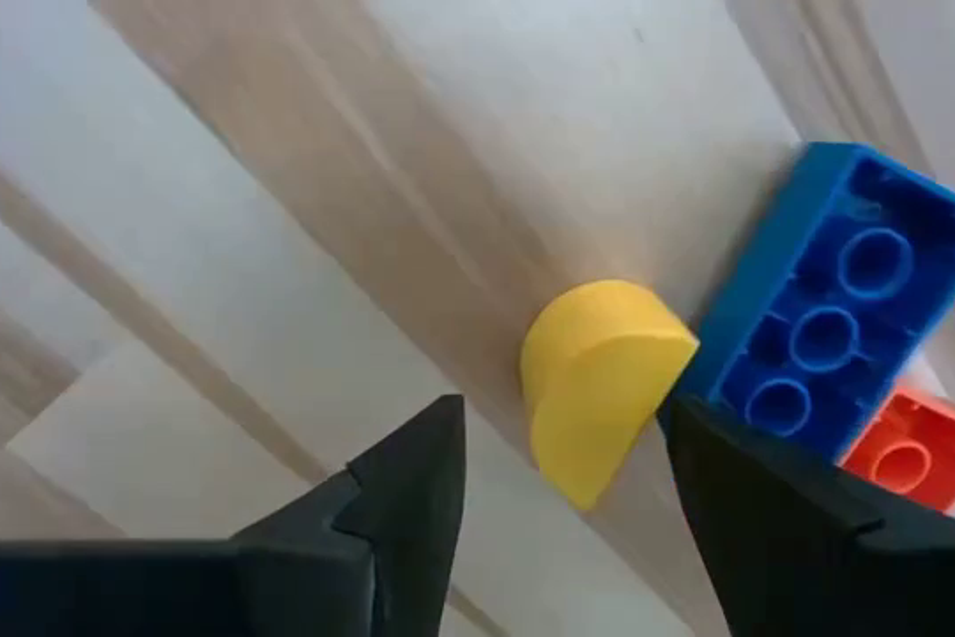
Question: Exercise: find the lateral displacement from the fingertips to the orange block @ x=925, y=450. Give it in metres. Answer in JSON. Count left as positive.
Answer: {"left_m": -0.072}

Question: does the blue block @ x=867, y=250 fall within 0.13 m of gripper tips
Answer in JSON.
Answer: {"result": true}

Question: If I want the fingers aimed exactly at the yellow block @ x=611, y=345, how do I shift them without going forward in metres? Answer in JSON. Count left and up as positive.
Answer: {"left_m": -0.005, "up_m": 0.016}

